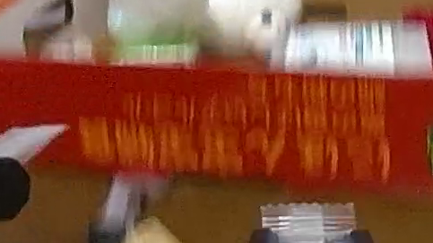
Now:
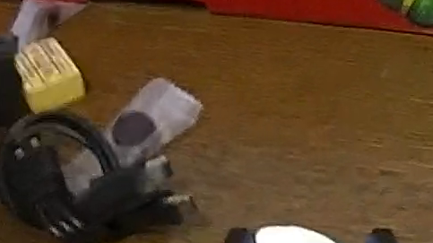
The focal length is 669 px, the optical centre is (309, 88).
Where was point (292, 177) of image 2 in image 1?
out of view
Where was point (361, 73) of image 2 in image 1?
out of view
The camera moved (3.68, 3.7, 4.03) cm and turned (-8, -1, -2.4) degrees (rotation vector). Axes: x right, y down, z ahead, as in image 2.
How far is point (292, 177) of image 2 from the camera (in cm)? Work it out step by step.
Match in image 1: out of view, so can't triangulate
Estimated depth: about 20.5 cm
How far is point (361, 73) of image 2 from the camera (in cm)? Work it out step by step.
Match in image 1: out of view, so can't triangulate
Estimated depth: about 24.8 cm
